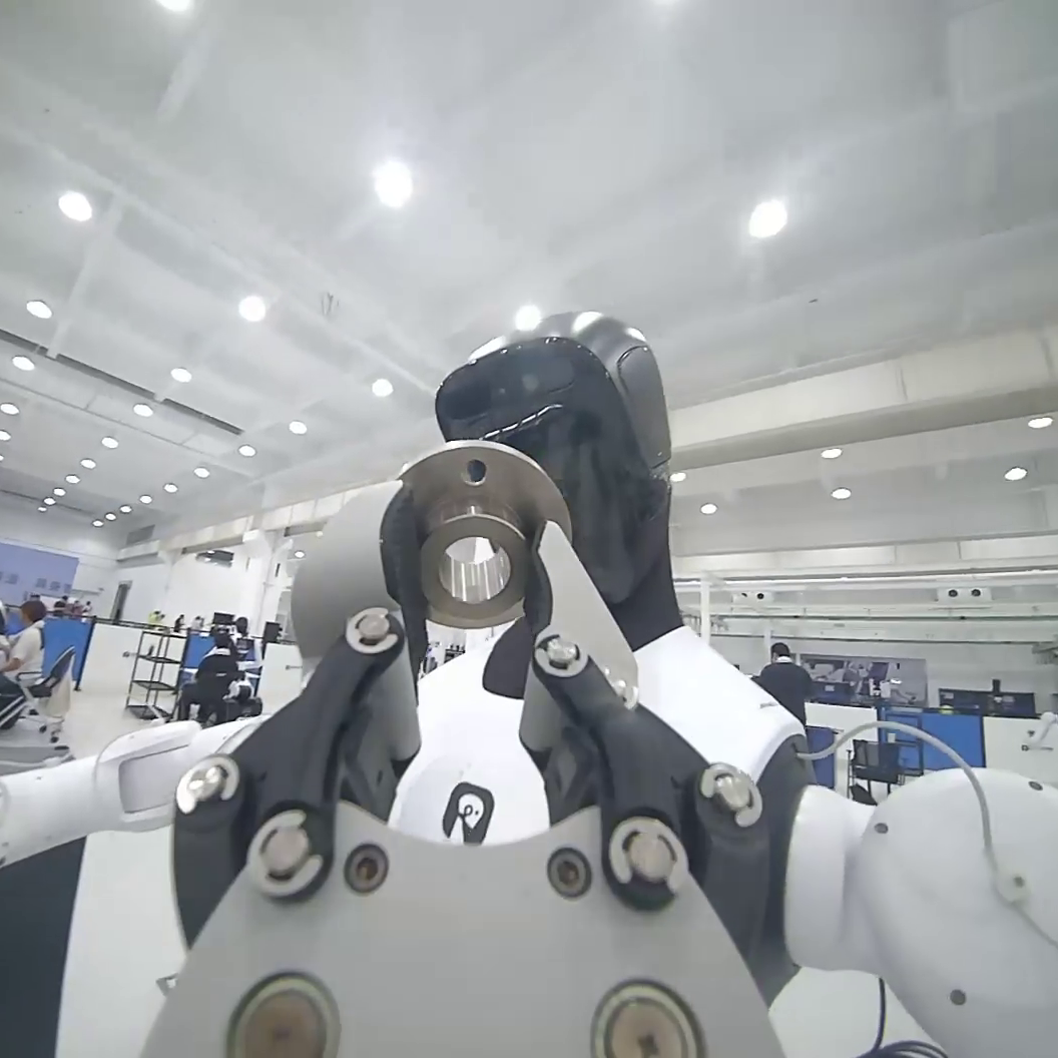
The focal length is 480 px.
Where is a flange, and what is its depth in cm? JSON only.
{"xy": [477, 502], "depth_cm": 13.4}
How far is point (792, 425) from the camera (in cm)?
600.6
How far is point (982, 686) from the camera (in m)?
6.252
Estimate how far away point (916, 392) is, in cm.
525.9
